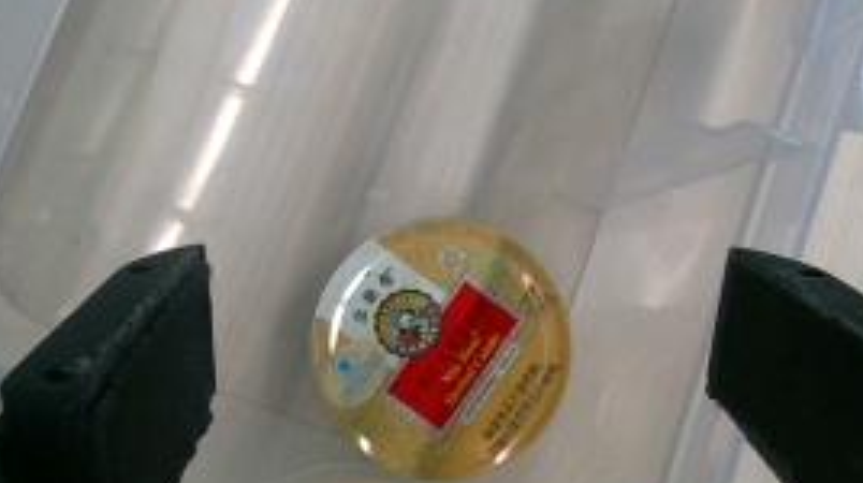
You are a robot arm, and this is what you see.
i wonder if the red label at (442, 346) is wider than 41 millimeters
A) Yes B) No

B) No

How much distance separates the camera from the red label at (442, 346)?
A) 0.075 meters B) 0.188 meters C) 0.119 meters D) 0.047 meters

B) 0.188 meters

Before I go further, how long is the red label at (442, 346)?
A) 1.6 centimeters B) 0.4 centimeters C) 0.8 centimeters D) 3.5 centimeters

D) 3.5 centimeters

